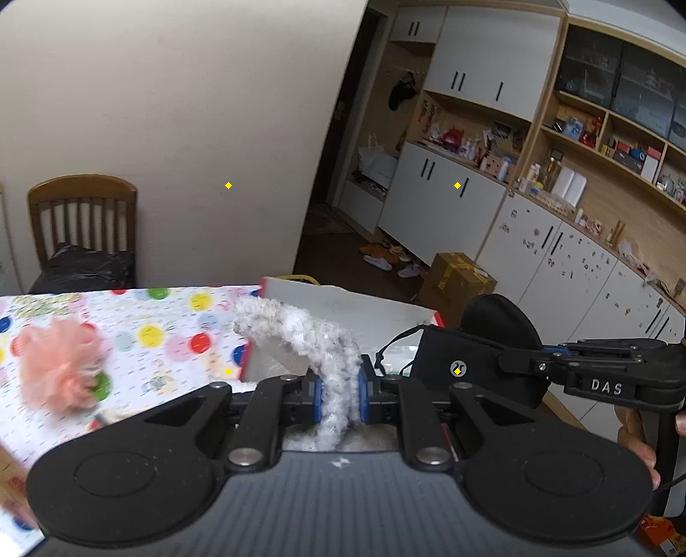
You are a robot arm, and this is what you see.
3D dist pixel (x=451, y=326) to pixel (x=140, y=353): 70 inches
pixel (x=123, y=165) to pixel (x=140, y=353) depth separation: 18 inches
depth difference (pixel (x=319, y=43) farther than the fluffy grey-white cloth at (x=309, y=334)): 32 inches
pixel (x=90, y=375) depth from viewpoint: 12 inches
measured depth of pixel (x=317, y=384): 4 inches
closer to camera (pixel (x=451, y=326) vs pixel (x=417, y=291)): pixel (x=451, y=326)
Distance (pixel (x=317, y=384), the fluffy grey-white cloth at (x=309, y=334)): 1 inch
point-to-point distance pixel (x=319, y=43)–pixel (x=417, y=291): 71 inches
